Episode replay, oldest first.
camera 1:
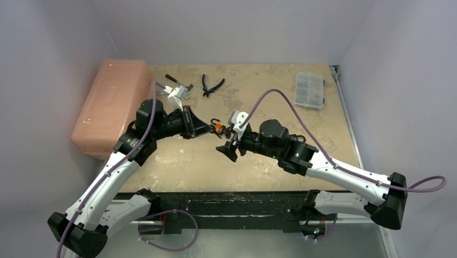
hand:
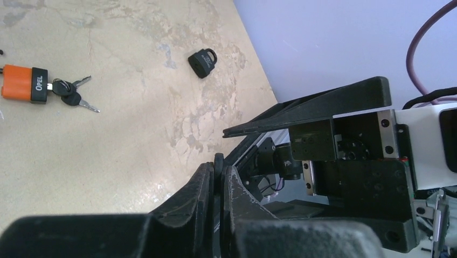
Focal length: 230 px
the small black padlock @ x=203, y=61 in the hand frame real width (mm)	51
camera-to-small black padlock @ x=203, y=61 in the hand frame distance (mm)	525
